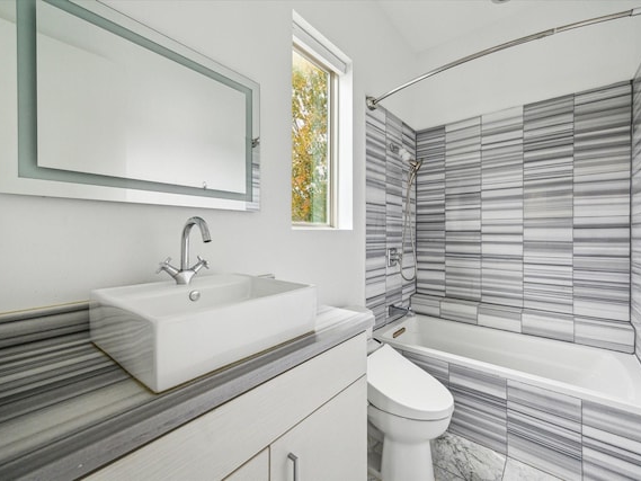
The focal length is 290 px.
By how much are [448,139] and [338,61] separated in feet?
4.04

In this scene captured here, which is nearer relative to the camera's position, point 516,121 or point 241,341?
point 241,341

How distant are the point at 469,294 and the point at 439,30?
83.8 inches

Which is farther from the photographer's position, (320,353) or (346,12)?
(346,12)

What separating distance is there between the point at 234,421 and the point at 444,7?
2.69 meters

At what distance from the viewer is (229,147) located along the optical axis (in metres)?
1.12

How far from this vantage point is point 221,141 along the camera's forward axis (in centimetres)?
110

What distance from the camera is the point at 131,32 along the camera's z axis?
869 millimetres

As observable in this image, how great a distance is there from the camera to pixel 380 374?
143 cm

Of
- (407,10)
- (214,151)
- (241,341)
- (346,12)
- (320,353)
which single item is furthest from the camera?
(407,10)

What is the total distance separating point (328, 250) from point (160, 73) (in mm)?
1049

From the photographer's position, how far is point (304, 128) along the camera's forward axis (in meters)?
1.61

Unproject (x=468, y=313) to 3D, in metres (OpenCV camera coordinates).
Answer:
(1.19, 0.59, 2.29)

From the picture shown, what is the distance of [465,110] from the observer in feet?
7.65

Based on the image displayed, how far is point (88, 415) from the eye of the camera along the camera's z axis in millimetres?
455

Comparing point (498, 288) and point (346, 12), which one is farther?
point (498, 288)

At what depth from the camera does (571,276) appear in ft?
6.23

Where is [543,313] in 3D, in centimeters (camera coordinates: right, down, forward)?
(158, 52, 200)

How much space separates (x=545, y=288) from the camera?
200 cm

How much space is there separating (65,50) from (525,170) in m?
2.53

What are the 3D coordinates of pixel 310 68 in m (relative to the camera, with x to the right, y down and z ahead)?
(-0.05, -0.99, 1.67)

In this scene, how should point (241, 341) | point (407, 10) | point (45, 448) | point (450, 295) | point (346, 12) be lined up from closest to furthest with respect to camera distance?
point (45, 448) → point (241, 341) → point (346, 12) → point (407, 10) → point (450, 295)

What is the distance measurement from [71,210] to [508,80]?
272cm
